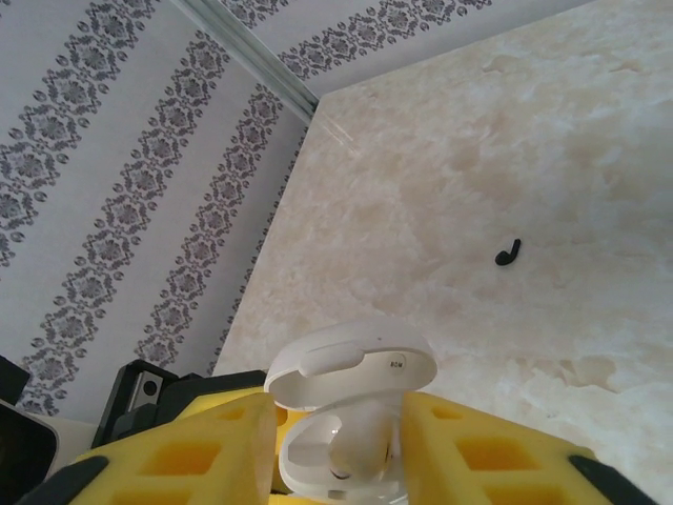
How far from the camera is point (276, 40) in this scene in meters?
0.73

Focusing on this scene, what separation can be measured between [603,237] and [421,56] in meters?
0.43

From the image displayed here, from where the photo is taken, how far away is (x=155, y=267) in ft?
2.17

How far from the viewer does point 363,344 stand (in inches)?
3.89

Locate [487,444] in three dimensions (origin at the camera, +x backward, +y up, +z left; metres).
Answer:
(-0.070, -0.032, -0.026)

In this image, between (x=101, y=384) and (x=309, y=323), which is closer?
(x=309, y=323)

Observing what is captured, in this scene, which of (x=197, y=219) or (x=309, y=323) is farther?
(x=197, y=219)

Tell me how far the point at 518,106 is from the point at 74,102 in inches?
23.27

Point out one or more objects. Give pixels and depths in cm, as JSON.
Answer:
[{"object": "worktop", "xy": [547, 126], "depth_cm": 44.8}]

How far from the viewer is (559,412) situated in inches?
13.01

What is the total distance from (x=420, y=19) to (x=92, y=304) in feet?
2.07

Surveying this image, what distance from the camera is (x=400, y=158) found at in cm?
58.3

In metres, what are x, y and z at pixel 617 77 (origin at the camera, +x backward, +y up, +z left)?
(-0.417, 0.183, -0.286)

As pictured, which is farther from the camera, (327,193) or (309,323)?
(327,193)

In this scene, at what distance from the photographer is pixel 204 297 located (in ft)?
2.38

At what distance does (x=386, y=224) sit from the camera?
54.7cm

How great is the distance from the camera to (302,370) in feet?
0.33

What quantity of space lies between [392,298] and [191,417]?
422 mm
